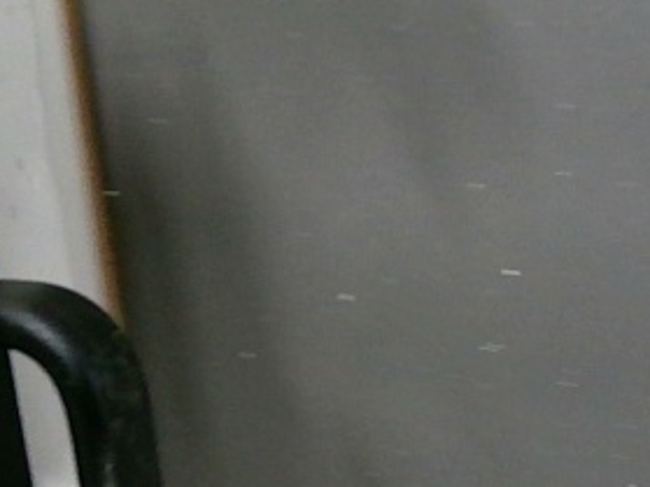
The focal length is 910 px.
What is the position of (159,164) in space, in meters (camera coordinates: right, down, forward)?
(-0.053, -0.025, 0.306)

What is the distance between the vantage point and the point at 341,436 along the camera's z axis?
0.304 meters

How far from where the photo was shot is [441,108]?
0.890ft

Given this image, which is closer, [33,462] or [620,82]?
[33,462]

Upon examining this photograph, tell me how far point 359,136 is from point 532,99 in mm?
54

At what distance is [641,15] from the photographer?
0.810 ft

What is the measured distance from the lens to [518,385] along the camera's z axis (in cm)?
28.0

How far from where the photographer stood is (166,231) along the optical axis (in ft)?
1.019

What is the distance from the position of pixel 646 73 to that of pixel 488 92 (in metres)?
0.046

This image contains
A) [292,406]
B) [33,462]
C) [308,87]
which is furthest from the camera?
[292,406]

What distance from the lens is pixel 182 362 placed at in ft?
1.045

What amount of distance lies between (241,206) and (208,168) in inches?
0.63

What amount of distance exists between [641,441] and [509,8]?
138 mm

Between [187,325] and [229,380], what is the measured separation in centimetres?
2.4

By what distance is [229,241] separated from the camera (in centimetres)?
30.3

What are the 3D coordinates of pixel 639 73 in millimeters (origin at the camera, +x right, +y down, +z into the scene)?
(89, -48, 250)

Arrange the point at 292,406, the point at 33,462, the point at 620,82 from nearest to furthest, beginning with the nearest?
the point at 33,462 < the point at 620,82 < the point at 292,406

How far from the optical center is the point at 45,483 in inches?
7.26

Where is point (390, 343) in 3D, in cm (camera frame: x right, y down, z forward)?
(2.2, 3.3, 29.1)

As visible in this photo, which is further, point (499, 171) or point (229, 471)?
point (229, 471)

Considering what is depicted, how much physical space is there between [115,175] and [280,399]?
93 mm

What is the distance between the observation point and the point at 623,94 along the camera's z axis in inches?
9.95
